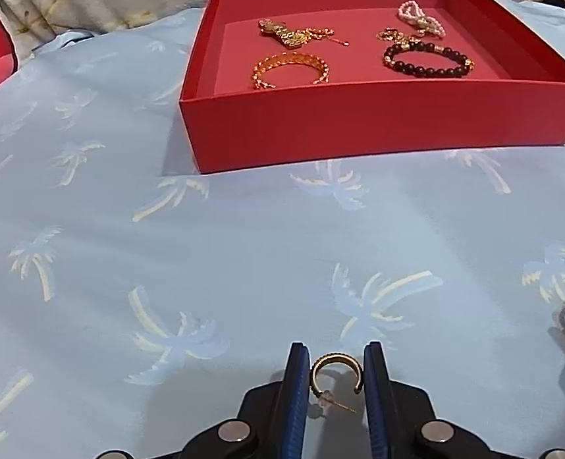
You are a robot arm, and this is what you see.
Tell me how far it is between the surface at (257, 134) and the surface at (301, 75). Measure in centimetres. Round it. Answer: Just about 11 cm.
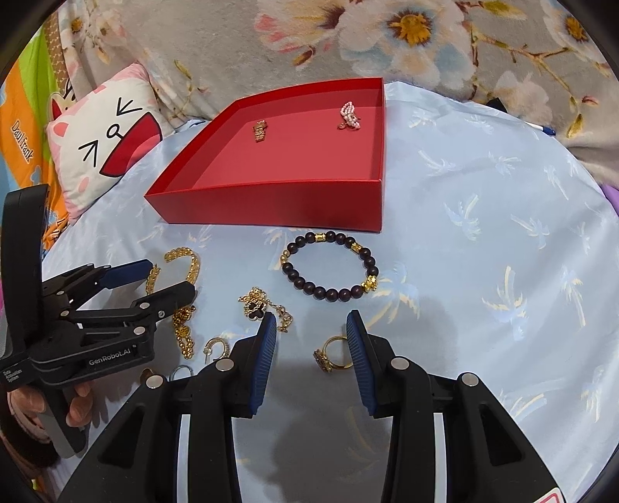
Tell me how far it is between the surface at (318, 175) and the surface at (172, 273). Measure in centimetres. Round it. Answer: Just about 17 cm.
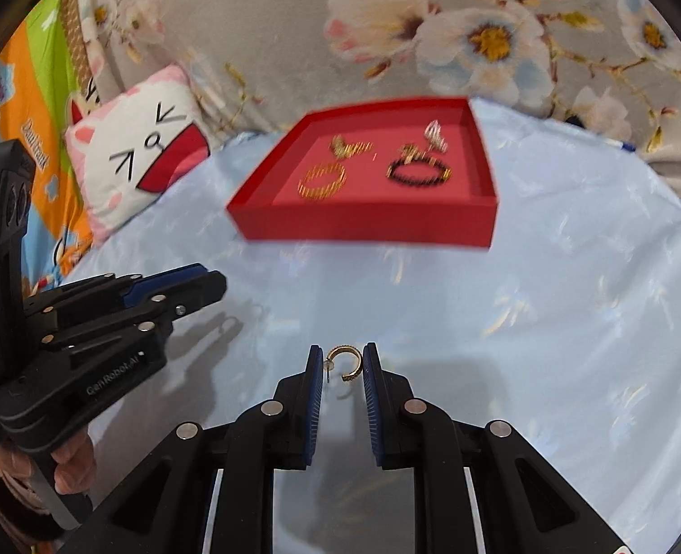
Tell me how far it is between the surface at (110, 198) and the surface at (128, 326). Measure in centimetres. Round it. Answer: Just about 54 cm.
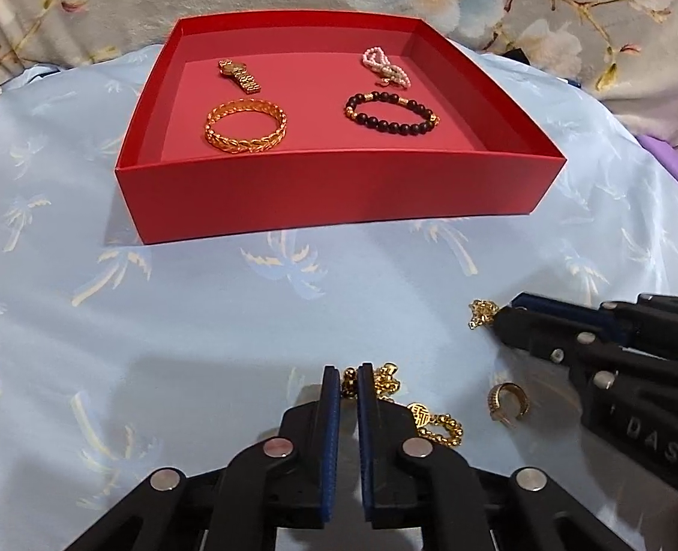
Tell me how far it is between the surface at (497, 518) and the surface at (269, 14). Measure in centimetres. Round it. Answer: Just about 38 cm.
